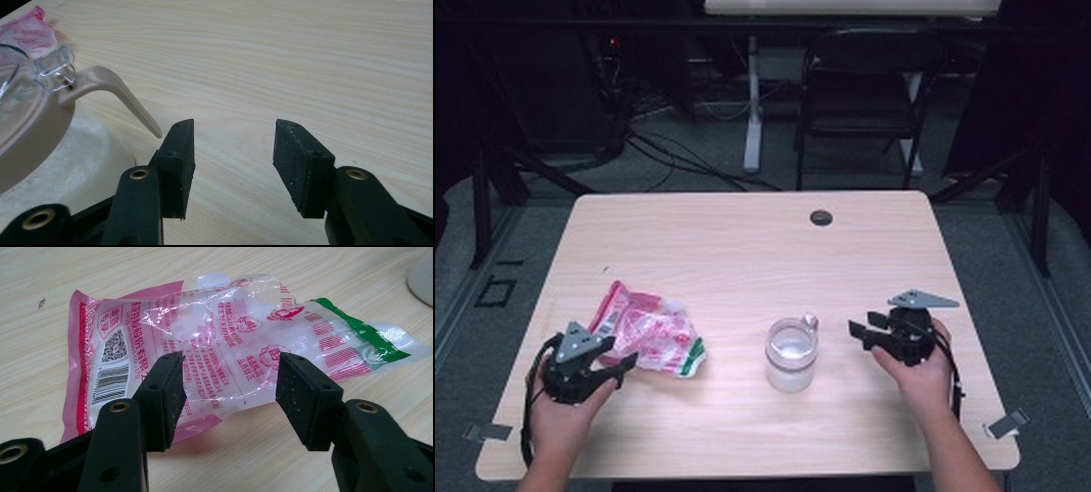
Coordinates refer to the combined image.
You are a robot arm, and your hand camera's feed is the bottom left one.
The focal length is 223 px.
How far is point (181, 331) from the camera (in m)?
0.15
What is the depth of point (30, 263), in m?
0.27
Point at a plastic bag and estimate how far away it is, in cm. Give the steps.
Location: (225, 343)
Opposite edges: (68, 374), (404, 331)
Size in pixels = sqrt((404 - 68)^2 + (374 - 331)^2) = 339 px
Physical size ≈ 23.6 cm
Distance = focal length * physical size / size in pixels = 223 * 23.6 / 339 = 15.5 cm
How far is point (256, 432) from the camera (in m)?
0.15
